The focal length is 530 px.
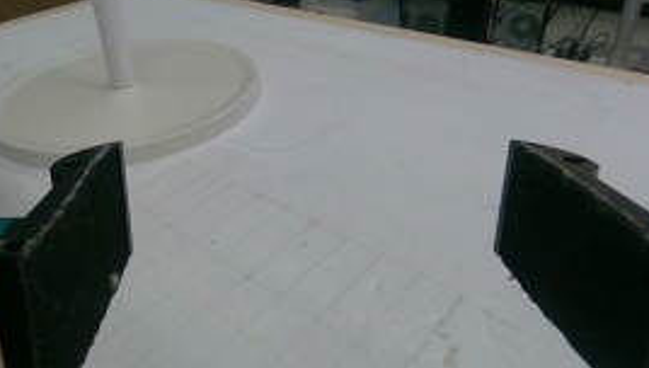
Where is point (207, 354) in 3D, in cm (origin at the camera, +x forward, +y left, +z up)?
(20.1, 4.5, -6.5)

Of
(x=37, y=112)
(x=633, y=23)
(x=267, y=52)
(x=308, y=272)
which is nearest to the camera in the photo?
(x=308, y=272)

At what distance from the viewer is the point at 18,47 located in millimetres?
509

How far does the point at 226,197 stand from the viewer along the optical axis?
0.934 feet

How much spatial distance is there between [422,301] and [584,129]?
18.6 cm

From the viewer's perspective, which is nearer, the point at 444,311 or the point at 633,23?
the point at 444,311

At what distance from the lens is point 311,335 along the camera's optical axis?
0.209 meters

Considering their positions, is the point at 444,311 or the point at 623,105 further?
the point at 623,105

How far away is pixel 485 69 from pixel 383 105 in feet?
0.337

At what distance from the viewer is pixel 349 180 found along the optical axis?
0.297 metres

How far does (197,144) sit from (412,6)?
1.497 meters

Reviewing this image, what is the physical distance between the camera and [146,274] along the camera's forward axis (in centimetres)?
23.5

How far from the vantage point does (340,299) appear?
8.88 inches

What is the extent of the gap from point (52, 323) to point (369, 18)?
8.583 feet

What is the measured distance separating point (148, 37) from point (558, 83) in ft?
1.234

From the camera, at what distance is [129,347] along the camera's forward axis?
20.2 centimetres

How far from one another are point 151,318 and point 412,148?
18.3 cm

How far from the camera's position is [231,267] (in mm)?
240

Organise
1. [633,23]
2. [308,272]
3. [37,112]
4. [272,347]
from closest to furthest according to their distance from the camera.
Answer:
1. [272,347]
2. [308,272]
3. [37,112]
4. [633,23]

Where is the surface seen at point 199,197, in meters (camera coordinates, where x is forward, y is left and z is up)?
(0.285, 0.069, -0.007)

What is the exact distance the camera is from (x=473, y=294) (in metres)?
0.228

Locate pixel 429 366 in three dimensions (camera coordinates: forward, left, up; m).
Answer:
(0.199, -0.037, -0.065)

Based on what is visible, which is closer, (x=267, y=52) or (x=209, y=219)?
(x=209, y=219)
